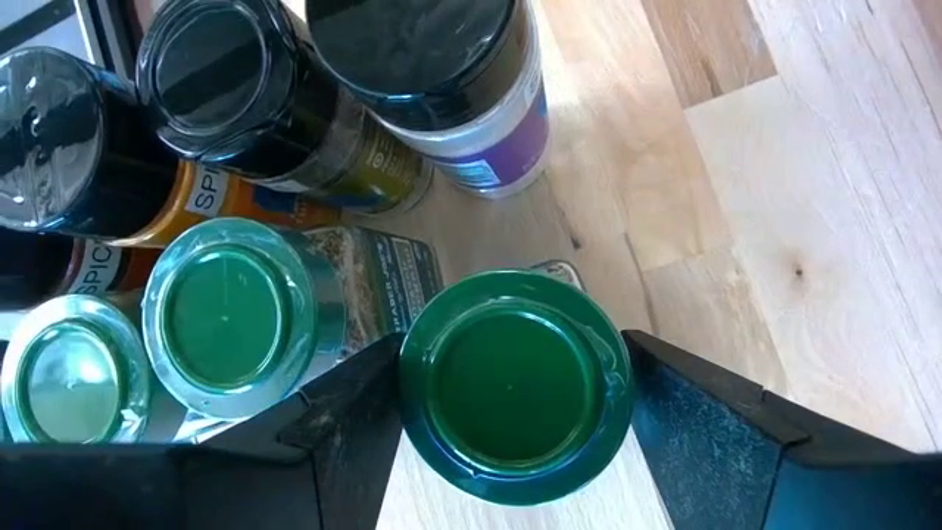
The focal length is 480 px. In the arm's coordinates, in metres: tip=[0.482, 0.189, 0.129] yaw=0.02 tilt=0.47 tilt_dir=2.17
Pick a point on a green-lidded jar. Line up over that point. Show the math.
Green-lidded jar: pixel (514, 384)
Going straight down, the gripper lands at: (518, 352)
Error right in the picture ≈ 0.004 m
Error up in the picture ≈ -0.003 m
Picture right, in the arm's axes = (cos(yaw), sin(yaw)) = (cos(0.02), sin(0.02)) = (1.000, 0.020)
Picture up, in the arm's axes = (-sin(yaw), cos(yaw)) = (-0.020, 1.000)
Move = error right × picture right + error up × picture up = 0.004 × (1.000, 0.020) + (-0.003) × (-0.020, 1.000) = (0.004, -0.003) m
New position = tip + move = (0.482, 0.189) + (0.004, -0.003) = (0.486, 0.186) m
Distance to move = √(0.004² + (-0.003)²) = 0.005 m
Lined up already (within 0.02 m)? 0.005 < 0.02, so yes
